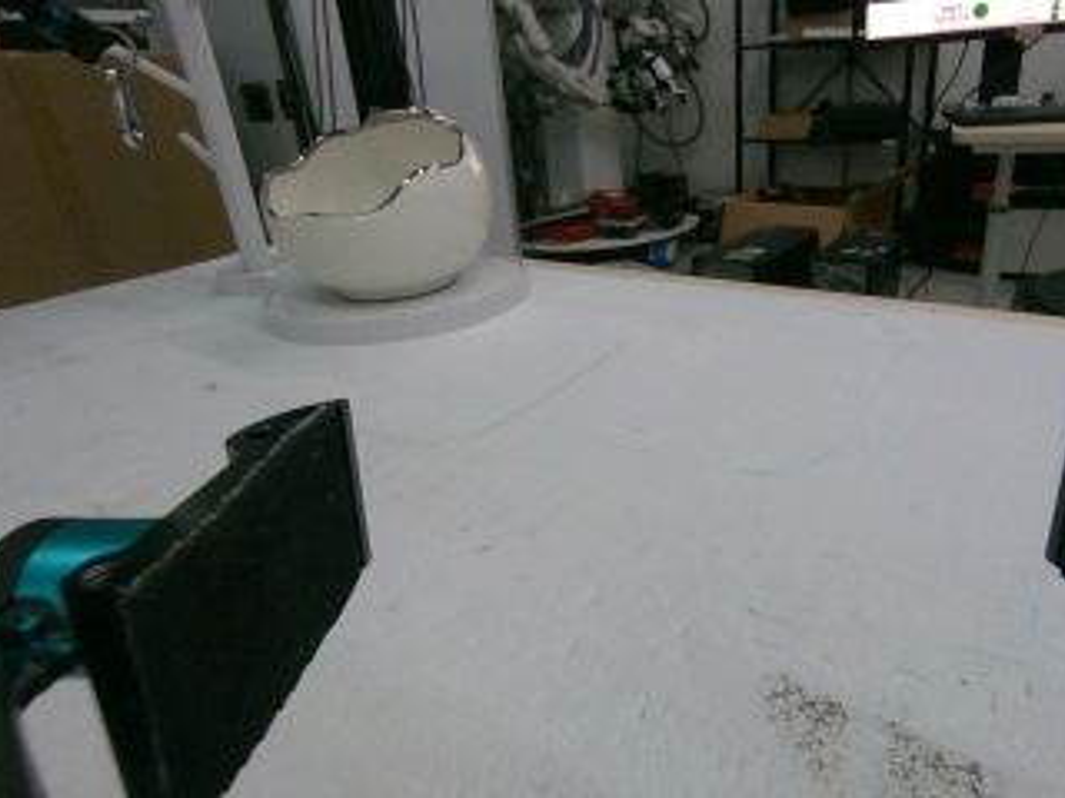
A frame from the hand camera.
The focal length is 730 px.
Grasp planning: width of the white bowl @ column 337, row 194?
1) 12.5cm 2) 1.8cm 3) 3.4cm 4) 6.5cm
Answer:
1
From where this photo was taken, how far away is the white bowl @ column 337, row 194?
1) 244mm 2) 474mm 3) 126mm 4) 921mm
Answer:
2
